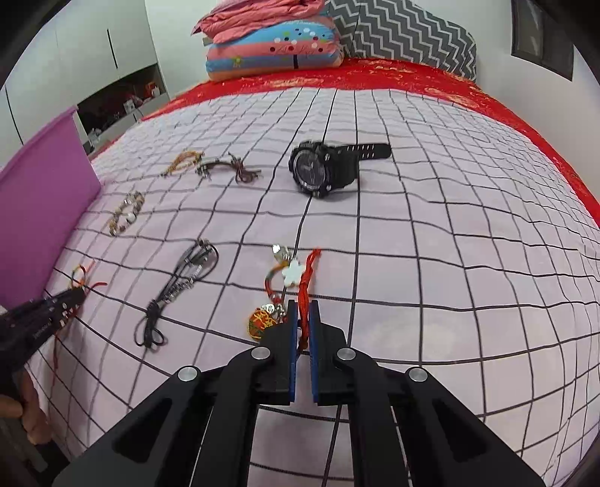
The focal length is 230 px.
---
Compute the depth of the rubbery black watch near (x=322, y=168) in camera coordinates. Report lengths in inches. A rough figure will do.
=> 8 inches
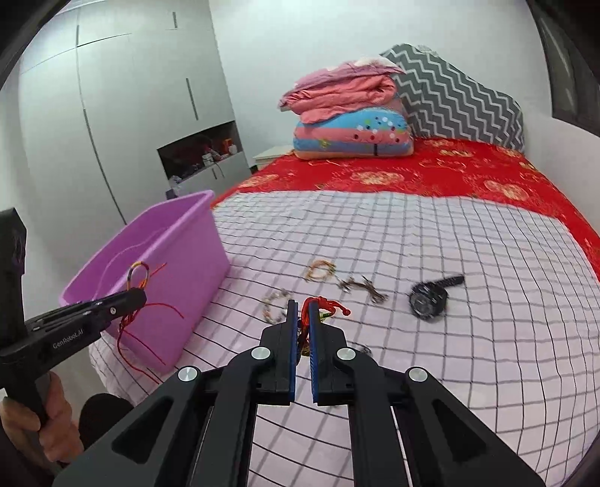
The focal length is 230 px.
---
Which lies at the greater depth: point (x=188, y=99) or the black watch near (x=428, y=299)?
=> Point (x=188, y=99)
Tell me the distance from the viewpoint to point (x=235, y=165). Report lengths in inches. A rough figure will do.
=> 90 inches
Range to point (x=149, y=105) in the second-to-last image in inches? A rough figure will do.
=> 58 inches
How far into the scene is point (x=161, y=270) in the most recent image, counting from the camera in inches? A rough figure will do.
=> 12 inches
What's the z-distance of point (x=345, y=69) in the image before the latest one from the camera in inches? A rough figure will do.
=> 31 inches
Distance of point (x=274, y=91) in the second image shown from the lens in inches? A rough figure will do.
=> 71 inches
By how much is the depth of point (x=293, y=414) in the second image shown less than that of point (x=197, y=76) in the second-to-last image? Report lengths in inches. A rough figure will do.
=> 49 inches
